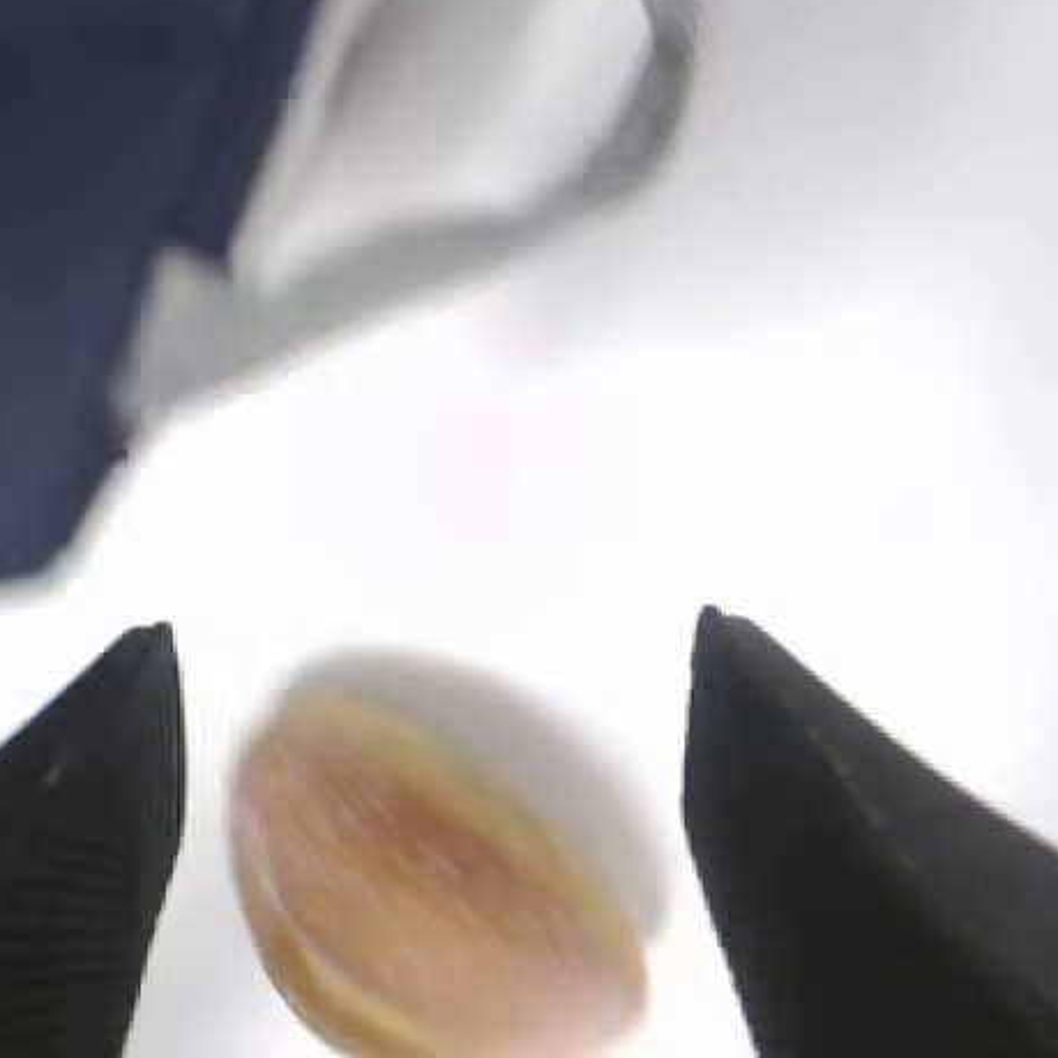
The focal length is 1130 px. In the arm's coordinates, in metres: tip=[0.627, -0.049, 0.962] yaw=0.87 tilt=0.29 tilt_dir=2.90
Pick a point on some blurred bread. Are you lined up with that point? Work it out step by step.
Blurred bread: pixel (436, 865)
Going straight down, the gripper lands at: (503, 448)
Offset right in the image ~ -0.012 m
Offset up in the image ~ -0.087 m
Image right, in the arm's axes = (cos(yaw), sin(yaw)) = (cos(0.87), sin(0.87)) = (0.645, 0.764)
Image up, in the arm's axes = (-sin(yaw), cos(yaw)) = (-0.764, 0.645)
Move = offset right * image right + offset up * image up = -0.012 * (0.645, 0.764) + (-0.087) * (-0.764, 0.645) = (0.059, -0.065) m
Goal = tip + move = (0.627, -0.049) + (0.059, -0.065) = (0.686, -0.114) m
Distance to move = sqrt(0.059**2 + (-0.065)**2) = 0.088 m
Lined up (within 0.02 m)? 0.088 >= 0.02, so no
